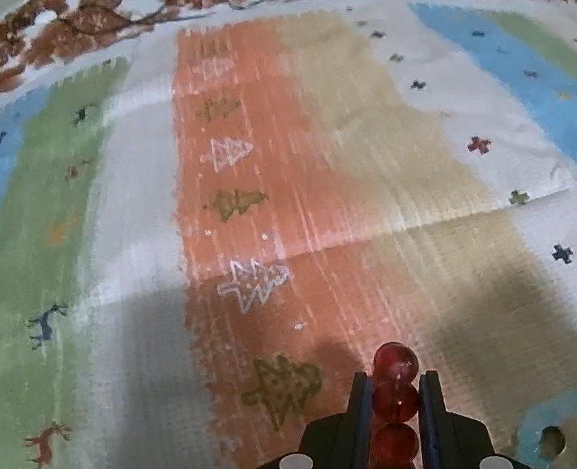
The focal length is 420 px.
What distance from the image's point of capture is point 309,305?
23.1 centimetres

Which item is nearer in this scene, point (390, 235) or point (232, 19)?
point (390, 235)

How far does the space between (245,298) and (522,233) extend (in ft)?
0.594

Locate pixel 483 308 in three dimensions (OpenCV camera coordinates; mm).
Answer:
(108, 41, 216)

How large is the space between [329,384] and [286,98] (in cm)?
26.9

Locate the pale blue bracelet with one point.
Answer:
(553,422)

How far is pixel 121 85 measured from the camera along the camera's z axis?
0.435m

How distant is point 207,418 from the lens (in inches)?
7.66

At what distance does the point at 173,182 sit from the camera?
0.314 meters

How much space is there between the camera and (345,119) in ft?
1.146

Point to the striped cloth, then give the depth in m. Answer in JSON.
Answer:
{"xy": [353, 173], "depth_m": 0.301}

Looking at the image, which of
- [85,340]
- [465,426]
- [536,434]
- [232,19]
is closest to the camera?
[465,426]

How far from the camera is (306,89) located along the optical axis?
15.21 inches

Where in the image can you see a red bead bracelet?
(395, 429)

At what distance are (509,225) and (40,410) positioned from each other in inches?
12.52

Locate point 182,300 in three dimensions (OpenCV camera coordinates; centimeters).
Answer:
(-6.3, 3.7, 24.3)

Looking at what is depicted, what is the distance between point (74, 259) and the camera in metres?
0.275

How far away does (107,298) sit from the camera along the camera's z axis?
24.9 centimetres

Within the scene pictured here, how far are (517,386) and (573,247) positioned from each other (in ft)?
0.374

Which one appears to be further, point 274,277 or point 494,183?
point 494,183
